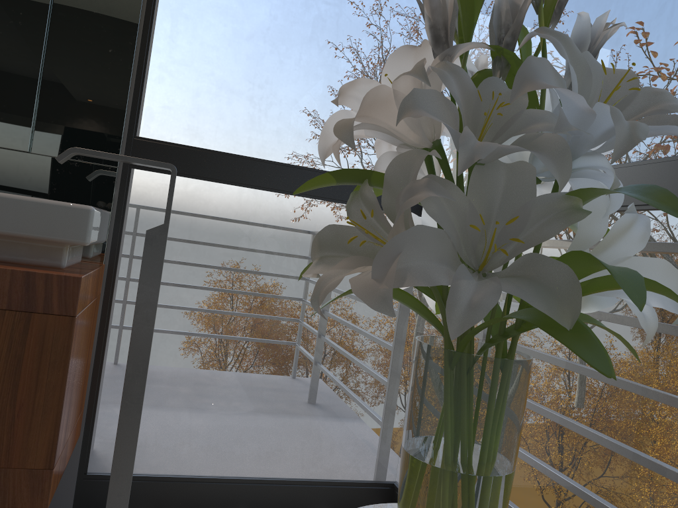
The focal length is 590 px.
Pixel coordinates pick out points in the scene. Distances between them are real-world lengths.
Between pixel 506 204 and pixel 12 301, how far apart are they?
1010 mm

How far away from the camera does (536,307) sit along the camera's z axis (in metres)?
0.54

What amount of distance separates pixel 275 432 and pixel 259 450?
0.30m

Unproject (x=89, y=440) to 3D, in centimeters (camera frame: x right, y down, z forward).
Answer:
(-71, 55, 168)

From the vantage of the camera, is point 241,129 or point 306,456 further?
point 306,456

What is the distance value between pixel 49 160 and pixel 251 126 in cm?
264

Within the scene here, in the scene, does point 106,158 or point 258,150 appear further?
point 258,150

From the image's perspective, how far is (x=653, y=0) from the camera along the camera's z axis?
313 centimetres

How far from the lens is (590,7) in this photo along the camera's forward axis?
338cm

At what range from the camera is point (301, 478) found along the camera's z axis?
6021 millimetres

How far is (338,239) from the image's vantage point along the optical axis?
69 centimetres

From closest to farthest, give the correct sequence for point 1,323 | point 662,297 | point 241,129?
point 662,297
point 1,323
point 241,129

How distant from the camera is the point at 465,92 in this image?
61 cm

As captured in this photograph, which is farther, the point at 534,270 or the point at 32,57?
the point at 32,57

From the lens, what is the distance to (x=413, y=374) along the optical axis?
704mm

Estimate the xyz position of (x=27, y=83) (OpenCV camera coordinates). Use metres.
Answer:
(-0.83, -0.44, 1.57)

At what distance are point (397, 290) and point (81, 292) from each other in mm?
788

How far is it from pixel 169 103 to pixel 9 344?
123 inches

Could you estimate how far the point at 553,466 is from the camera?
4792 cm

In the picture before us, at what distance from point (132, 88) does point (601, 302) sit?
4.59ft

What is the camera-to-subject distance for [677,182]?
3.32 feet

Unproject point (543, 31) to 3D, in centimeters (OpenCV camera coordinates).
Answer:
(22, -23, 62)

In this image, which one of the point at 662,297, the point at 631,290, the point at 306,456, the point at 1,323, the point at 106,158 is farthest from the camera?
the point at 306,456
